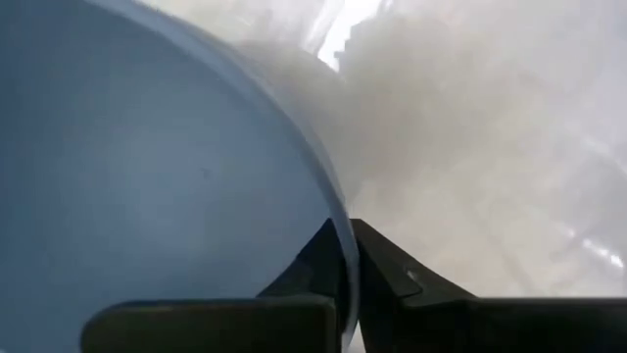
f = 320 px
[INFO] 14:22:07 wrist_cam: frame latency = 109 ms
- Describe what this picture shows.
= A close-up view shows a black gripper at the rim of a large, smooth, blue-grey round object, with a pale, shiny surface beside it.
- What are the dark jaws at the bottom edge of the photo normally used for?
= Gripping and holding objects
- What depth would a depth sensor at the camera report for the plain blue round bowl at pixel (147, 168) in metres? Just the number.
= 0.122
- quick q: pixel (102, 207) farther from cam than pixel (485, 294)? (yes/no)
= no
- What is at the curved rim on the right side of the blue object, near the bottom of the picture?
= The black gripper fingers
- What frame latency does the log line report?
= The log line reports a frame latency of 109 ms.
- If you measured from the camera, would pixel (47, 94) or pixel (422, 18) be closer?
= pixel (47, 94)
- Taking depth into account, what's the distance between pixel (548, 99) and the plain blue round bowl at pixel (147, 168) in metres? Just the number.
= 0.167
